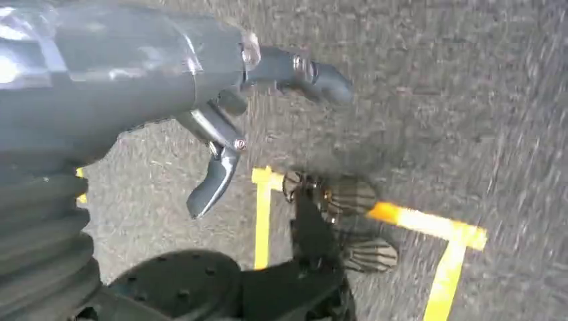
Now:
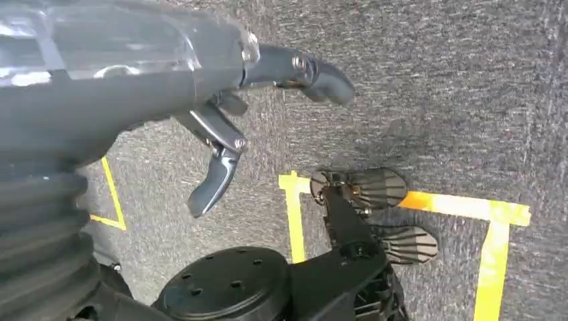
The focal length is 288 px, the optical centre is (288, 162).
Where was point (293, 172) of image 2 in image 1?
[267, 167]
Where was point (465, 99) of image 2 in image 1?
[444, 120]
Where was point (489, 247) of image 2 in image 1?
[444, 265]
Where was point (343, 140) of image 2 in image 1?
[322, 143]
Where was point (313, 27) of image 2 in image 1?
[309, 24]
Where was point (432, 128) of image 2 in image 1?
[409, 144]
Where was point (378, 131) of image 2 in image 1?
[357, 139]
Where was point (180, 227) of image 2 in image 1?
[144, 206]
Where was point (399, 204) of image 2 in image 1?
[367, 214]
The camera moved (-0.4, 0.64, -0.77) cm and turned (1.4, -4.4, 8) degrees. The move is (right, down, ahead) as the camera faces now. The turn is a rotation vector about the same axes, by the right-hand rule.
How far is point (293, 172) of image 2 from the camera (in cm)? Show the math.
Match in image 1: (267, 167)
Lens distortion: small
Without the rotation = (267, 167) rotated by (-1.4, 4.4, -8) degrees = (290, 175)
Parallax in x = 290 - 293 = -3 px, too small to triangulate
Depth: about 64.1 cm
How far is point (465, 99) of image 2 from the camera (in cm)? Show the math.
Match in image 1: (444, 120)
Lens distortion: small
Without the rotation = (444, 120) rotated by (-1.4, 4.4, -8) degrees = (466, 102)
Parallax in y = 102 - 99 = 3 px, too small to triangulate
Depth: about 45.8 cm
